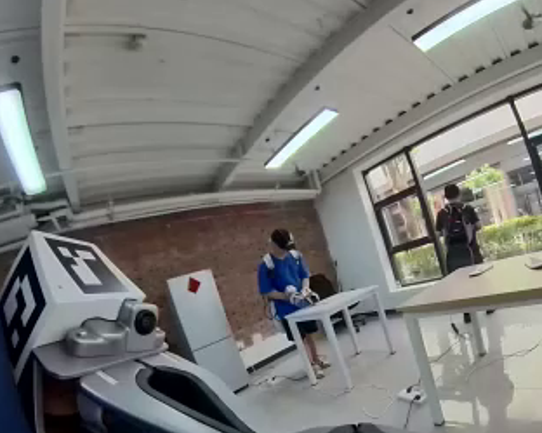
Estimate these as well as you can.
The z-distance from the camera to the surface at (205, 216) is 398cm.
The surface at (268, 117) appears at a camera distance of 281cm.
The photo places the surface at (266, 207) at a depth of 452cm.
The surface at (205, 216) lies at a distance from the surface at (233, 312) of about 141cm.
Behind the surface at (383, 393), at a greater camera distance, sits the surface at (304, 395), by 50cm.
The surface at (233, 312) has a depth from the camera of 361cm.
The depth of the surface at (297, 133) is 276cm.
